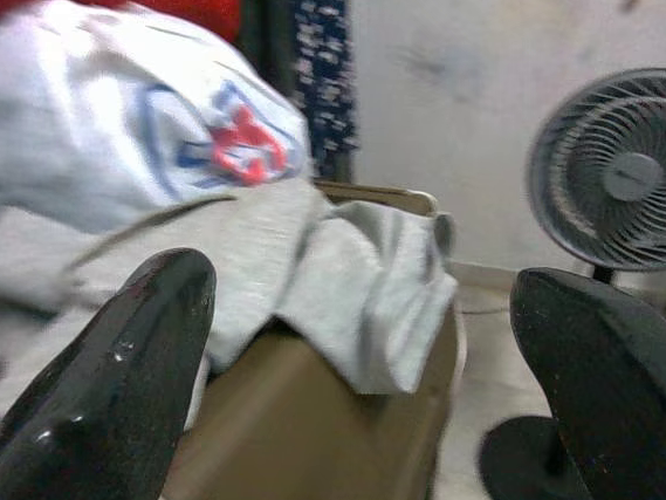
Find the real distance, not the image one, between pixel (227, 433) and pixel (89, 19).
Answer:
31.9 centimetres.
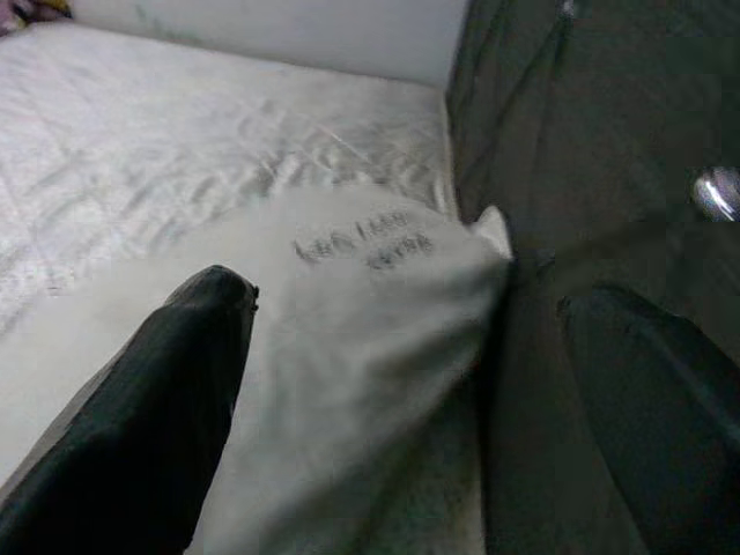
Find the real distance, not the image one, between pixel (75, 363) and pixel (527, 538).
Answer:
31.7 centimetres.
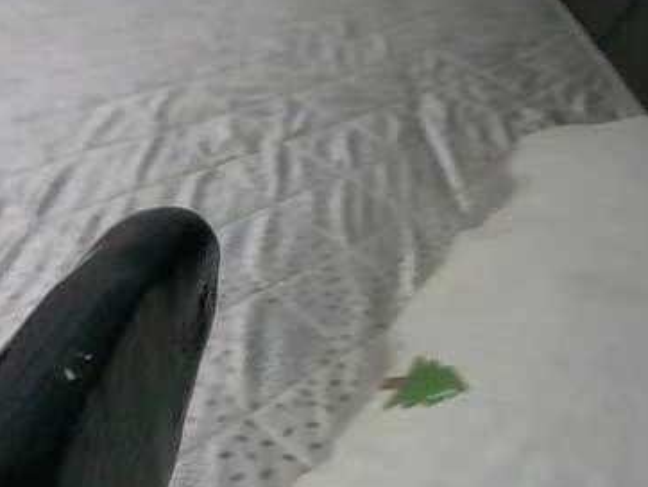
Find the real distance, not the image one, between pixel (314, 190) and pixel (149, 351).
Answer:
67.8 centimetres.
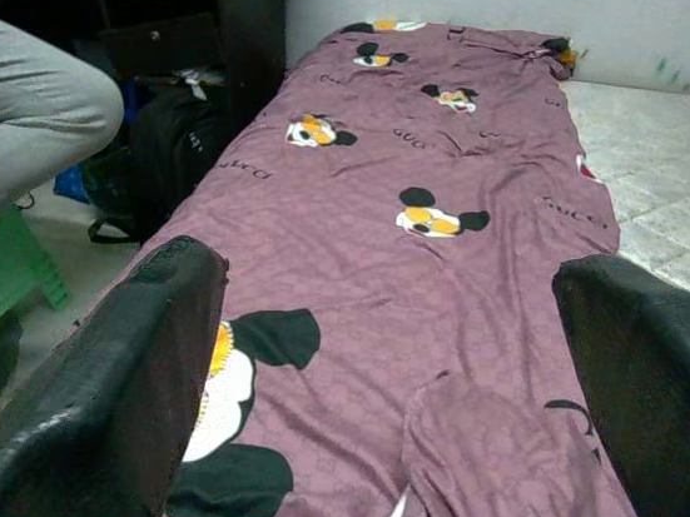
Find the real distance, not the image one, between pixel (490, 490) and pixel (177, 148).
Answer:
93.3 centimetres.
